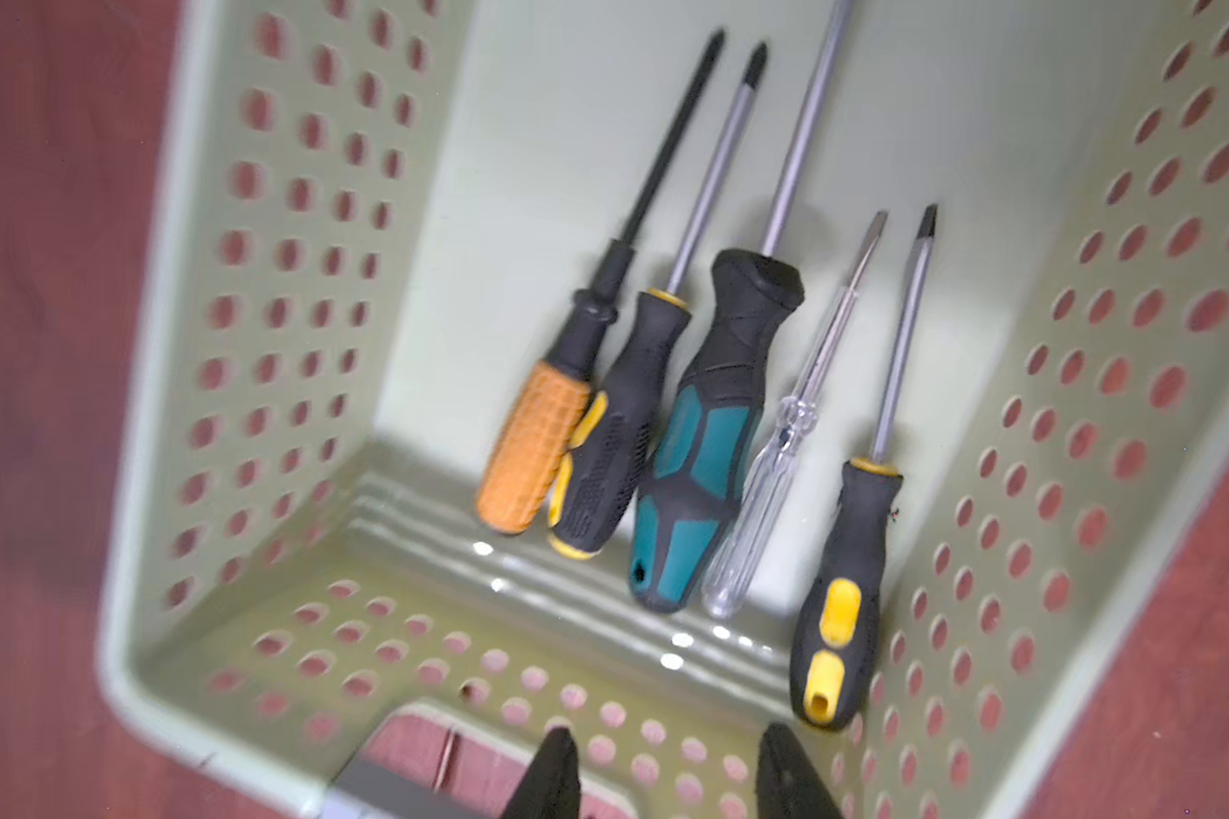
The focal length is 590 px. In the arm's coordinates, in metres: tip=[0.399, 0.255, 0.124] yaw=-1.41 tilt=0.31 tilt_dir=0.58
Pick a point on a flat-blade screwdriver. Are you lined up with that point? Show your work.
Flat-blade screwdriver: at (832, 653)
Going straight down, the gripper lands at: (705, 548)
Gap right in the image: about 0.041 m
Gap up in the image: about -0.031 m
Image right, in the arm's axes = (cos(yaw), sin(yaw)) = (cos(-1.41), sin(-1.41)) = (0.160, -0.987)
Image up, in the arm's axes = (-sin(yaw), cos(yaw)) = (0.987, 0.160)
Move = gap right * image right + gap up * image up = 0.041 * (0.160, -0.987) + (-0.031) * (0.987, 0.160) = (-0.024, -0.045) m
Target = tip + move = (0.399, 0.255) + (-0.024, -0.045) = (0.375, 0.210) m
Length of the move = sqrt((-0.024)^2 + (-0.045)^2) = 0.051 m
Lined up (within 0.02 m)? 0.051 >= 0.02, so no
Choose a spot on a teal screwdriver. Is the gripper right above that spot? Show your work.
Teal screwdriver: at (693, 479)
Going straight down, the gripper lands at: (705, 548)
Gap right in the image: about -0.004 m
Gap up in the image: about 0.020 m
Image right, in the arm's axes = (cos(yaw), sin(yaw)) = (cos(-1.41), sin(-1.41)) = (0.160, -0.987)
Image up, in the arm's axes = (-sin(yaw), cos(yaw)) = (0.987, 0.160)
Move = gap right * image right + gap up * image up = -0.004 * (0.160, -0.987) + 0.020 * (0.987, 0.160) = (0.019, 0.007) m
Target = tip + move = (0.399, 0.255) + (0.019, 0.007) = (0.418, 0.262) m
Length of the move = sqrt(0.019^2 + 0.007^2) = 0.02025 m
Lined up (within 0.02 m)? 0.02025 >= 0.02, so no
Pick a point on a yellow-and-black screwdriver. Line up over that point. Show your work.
Yellow-and-black screwdriver: at (606, 454)
Going straight down, the gripper lands at: (705, 548)
Gap right in the image: about -0.031 m
Gap up in the image: about 0.025 m
Image right, in the arm's axes = (cos(yaw), sin(yaw)) = (cos(-1.41), sin(-1.41)) = (0.160, -0.987)
Image up, in the arm's axes = (-sin(yaw), cos(yaw)) = (0.987, 0.160)
Move = gap right * image right + gap up * image up = -0.031 * (0.160, -0.987) + 0.025 * (0.987, 0.160) = (0.020, 0.035) m
Target = tip + move = (0.399, 0.255) + (0.020, 0.035) = (0.419, 0.290) m
Length of the move = sqrt(0.020^2 + 0.035^2) = 0.040 m
Lined up to begin with (within 0.02 m)? 0.040 >= 0.02, so no
